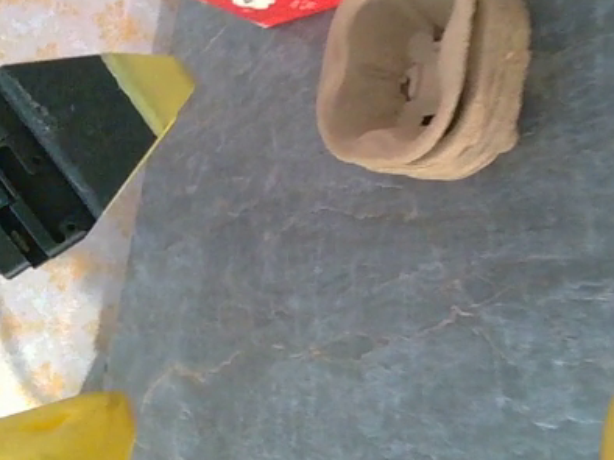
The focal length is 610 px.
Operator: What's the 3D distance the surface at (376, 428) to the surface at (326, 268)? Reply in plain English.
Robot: Straight-line distance, the surface at (376, 428) to the surface at (326, 268): 11.1 cm.
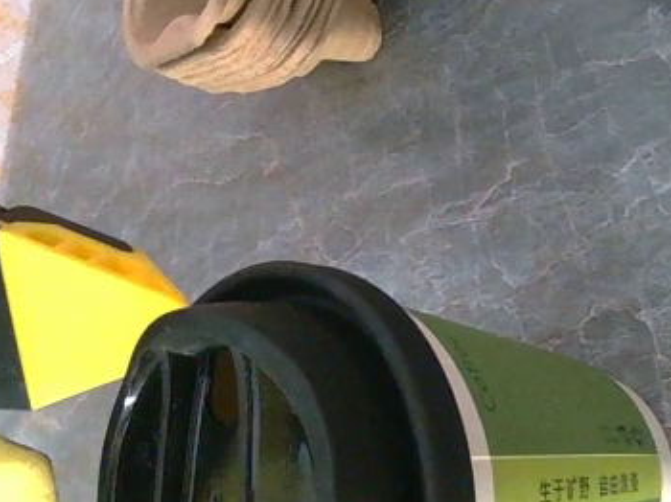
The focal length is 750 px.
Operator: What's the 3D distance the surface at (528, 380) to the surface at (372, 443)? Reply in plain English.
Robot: Straight-line distance, the surface at (528, 380) to the surface at (372, 443): 4.7 cm.
